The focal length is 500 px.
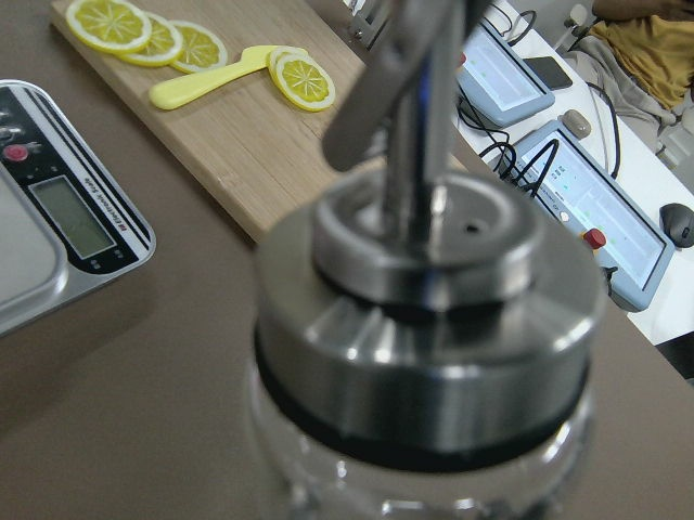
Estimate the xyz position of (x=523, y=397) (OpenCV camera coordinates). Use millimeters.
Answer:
(55, 44, 158)

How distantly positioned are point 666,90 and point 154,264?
5.983 feet

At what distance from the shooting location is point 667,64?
61.91 inches

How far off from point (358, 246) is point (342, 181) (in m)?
0.040

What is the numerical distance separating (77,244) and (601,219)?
0.730m

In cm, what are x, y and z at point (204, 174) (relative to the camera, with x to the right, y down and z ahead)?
(-10.2, -5.9, 35.7)

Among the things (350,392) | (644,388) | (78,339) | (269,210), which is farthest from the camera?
(644,388)

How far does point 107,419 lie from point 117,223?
11.2 centimetres

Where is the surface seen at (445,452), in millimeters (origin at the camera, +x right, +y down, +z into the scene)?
(30, 60, 155)

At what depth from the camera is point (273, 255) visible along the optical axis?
178mm

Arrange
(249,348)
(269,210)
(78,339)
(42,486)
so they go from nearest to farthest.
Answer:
(42,486), (78,339), (249,348), (269,210)

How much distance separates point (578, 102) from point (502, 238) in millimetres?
984

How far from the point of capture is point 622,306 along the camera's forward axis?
70.9 cm

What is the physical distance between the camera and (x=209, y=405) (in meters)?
0.295

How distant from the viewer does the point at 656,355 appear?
0.536 m

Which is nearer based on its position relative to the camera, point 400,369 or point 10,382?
point 400,369

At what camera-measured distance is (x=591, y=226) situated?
74.4 centimetres

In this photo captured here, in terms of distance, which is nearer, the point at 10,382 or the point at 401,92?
the point at 401,92

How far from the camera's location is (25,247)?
0.253 metres

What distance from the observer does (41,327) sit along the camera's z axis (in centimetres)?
27.3

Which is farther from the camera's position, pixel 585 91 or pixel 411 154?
pixel 585 91

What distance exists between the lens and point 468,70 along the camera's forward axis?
2.606 feet
